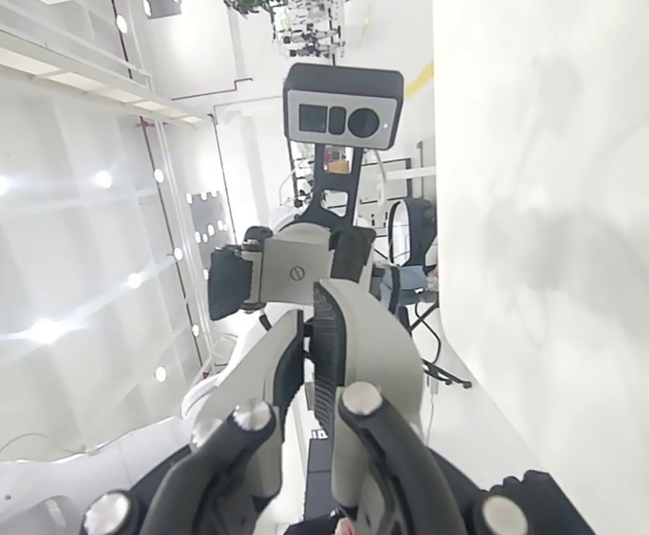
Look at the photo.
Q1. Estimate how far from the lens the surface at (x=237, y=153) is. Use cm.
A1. 689

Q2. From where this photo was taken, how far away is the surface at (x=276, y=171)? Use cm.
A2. 690

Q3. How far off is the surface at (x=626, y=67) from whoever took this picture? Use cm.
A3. 19

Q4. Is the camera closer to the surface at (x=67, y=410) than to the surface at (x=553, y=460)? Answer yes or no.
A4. No.

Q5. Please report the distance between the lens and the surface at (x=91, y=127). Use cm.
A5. 573

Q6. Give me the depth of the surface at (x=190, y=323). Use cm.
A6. 727

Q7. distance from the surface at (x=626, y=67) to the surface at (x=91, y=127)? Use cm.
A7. 683

